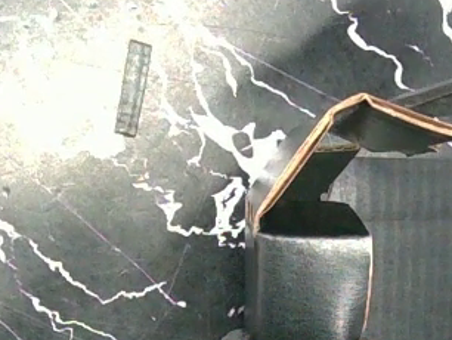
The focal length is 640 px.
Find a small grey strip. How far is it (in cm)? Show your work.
Location: (136, 51)
Edges: (126, 134), (140, 42)
Apparent span = sqrt((140 - 126)**2 + (134 - 42)**2) = 93 px
Real span ~ 2.9 cm
Distance = focal length * real span / apparent span = 640 * 2.9 / 93 = 20.0 cm
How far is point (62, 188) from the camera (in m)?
0.199
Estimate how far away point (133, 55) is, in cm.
20.2
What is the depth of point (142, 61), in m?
0.204
